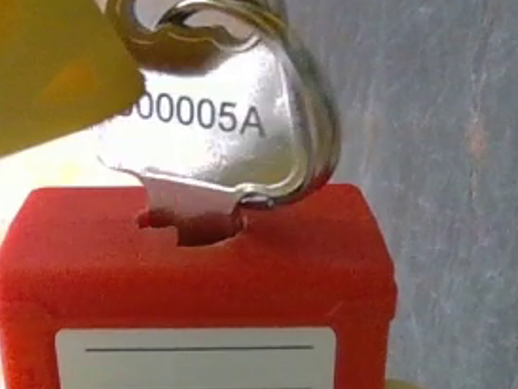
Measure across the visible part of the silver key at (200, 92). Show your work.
Real size ≈ 2.2 cm
Opposite edges: (101, 142), (299, 43)
Size in the image = √((299 − 101)² + (142 − 43)²) = 221 px
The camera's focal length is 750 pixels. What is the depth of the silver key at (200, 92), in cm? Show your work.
Depth = focal length × real size / size in the image = 750 × 2.2 / 221 = 7.5 cm
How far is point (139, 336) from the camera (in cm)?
6.9
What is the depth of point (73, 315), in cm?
6.9
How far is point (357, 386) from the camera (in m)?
0.07
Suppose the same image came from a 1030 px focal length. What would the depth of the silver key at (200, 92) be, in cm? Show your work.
Depth = focal length × real size / size in the image = 1030 × 2.2 / 221 = 10.3 cm
